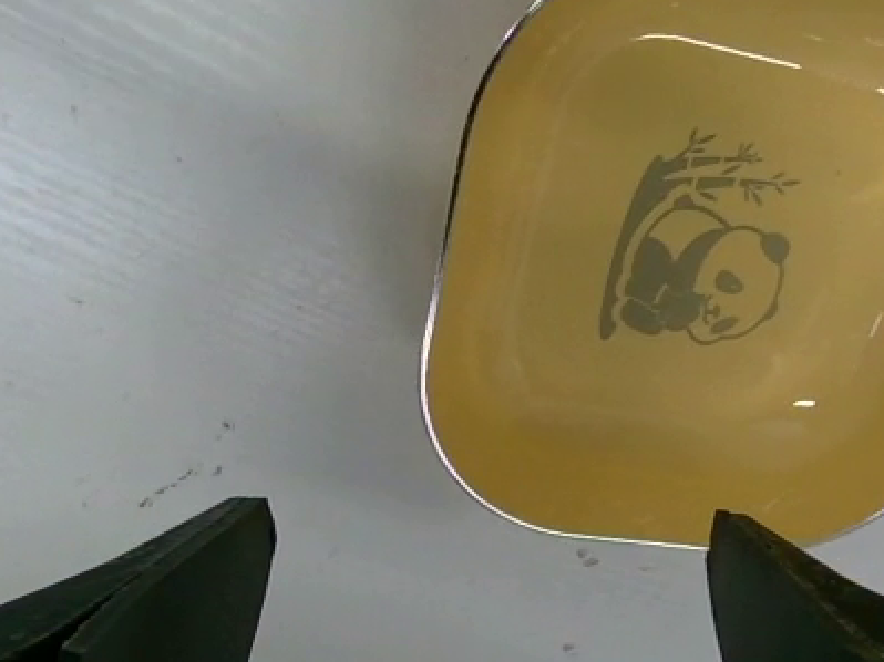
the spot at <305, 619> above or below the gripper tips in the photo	below
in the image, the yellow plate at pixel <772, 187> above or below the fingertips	above
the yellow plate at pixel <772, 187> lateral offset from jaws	6.8 centimetres right
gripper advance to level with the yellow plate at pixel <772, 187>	10.2 centimetres
